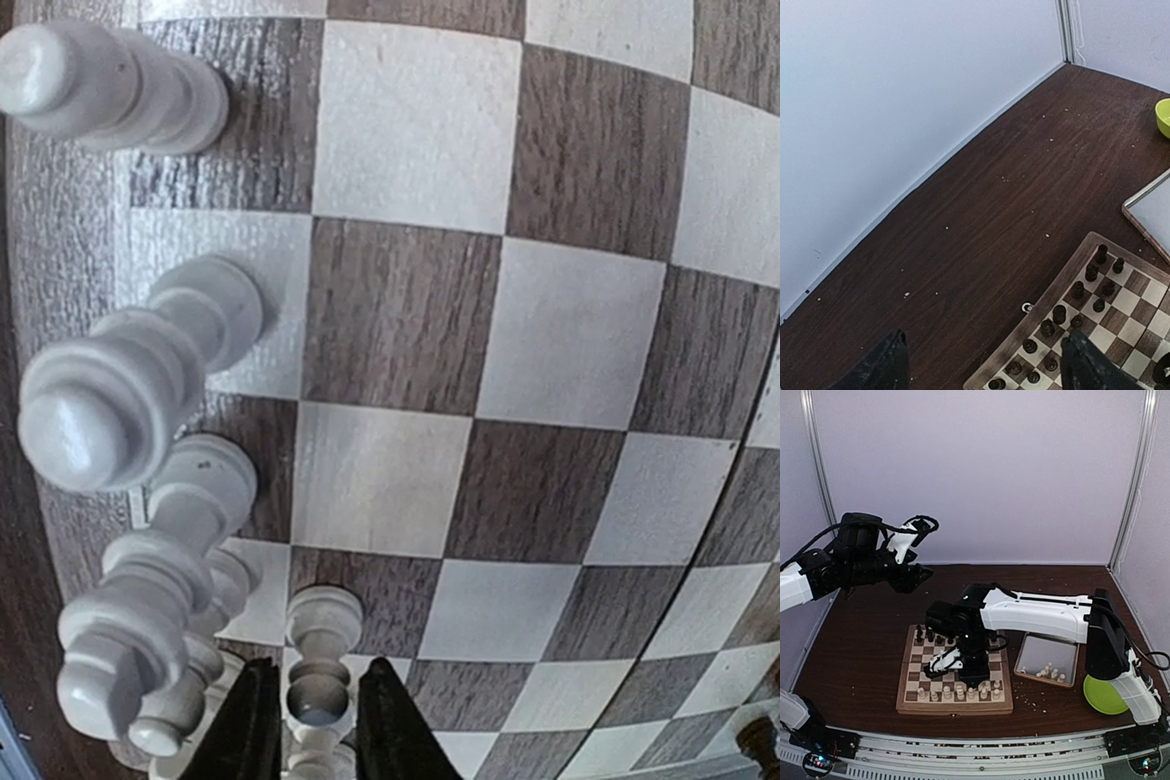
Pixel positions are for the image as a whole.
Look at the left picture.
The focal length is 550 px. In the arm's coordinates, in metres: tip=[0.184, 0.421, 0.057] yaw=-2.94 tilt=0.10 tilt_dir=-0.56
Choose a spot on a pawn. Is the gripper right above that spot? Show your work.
Pawn: pixel (322, 626)
Going straight down, the gripper lands at: (317, 681)
Offset right in the picture ≈ 0.000 m
Offset up in the picture ≈ 0.004 m
Picture right, in the arm's axes = (cos(yaw), sin(yaw)) = (cos(-2.94), sin(-2.94)) = (-0.980, -0.200)
Picture up, in the arm's axes = (-sin(yaw), cos(yaw)) = (0.200, -0.980)
Move = offset right × picture right + offset up × picture up = 0.000 × (-0.980, -0.200) + 0.004 × (0.200, -0.980) = (0.001, -0.004) m
Goal = tip + move = (0.184, 0.421) + (0.001, -0.004) = (0.185, 0.417) m
Distance to move = √(0.001² + (-0.004)²) = 0.004 m
Lined up (within 0.02 m)? 0.004 < 0.02, so yes
